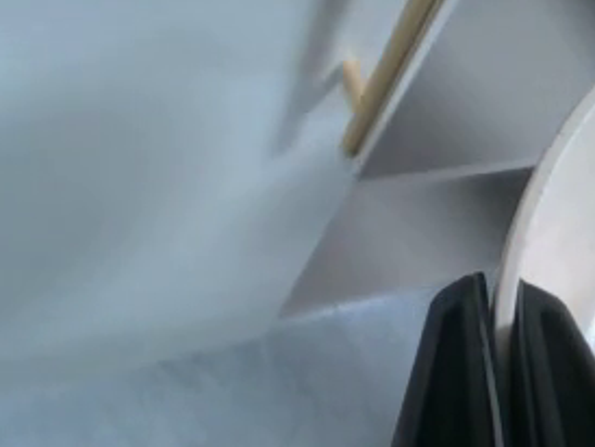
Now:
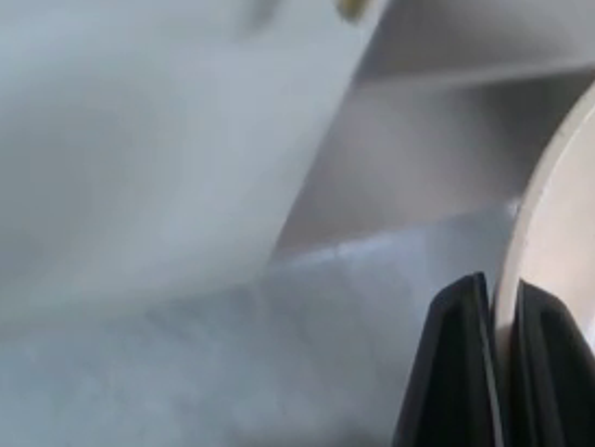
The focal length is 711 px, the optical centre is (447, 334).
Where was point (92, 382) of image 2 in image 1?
[108, 427]
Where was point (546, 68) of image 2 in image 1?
[523, 166]
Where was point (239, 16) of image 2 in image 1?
[263, 148]
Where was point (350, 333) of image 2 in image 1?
[347, 385]
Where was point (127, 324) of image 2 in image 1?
[142, 373]
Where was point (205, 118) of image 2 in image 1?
[229, 216]
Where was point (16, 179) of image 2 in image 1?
[71, 264]
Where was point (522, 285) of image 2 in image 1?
on the gripper
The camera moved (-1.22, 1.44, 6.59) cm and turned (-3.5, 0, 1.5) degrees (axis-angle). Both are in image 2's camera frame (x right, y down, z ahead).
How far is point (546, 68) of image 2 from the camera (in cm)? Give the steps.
Match in image 1: (523, 166)
Lens distortion: small
Corrected for the turn = (523, 166) rotated by (3.5, 0, -1.5) degrees = (519, 117)
Parallax in y = 117 - 68 = 49 px
Pixels from centre = 117 - 334 = -217 px
Depth = (focal length · move down - pixels from centre · move ahead) / parallax = (711 · 1.44 - (-217) · 6.59) / 49 = (1023.84 - (-1430.03)) / 49 = 2453.87 / 49 = 50.1 cm
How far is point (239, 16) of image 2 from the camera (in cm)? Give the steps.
Match in image 1: (263, 148)
Lens distortion: small
Corrected for the turn = (263, 148) rotated by (3.5, 0, -1.5) degrees = (254, 106)
Parallax in y = 106 - 16 = 90 px
Pixels from centre = 106 - 334 = -228 px
Depth = (focal length · move down - pixels from centre · move ahead) / parallax = (711 · 1.44 - (-228) · 6.59) / 90 = (1023.84 - (-1502.52)) / 90 = 2526.36 / 90 = 28.1 cm
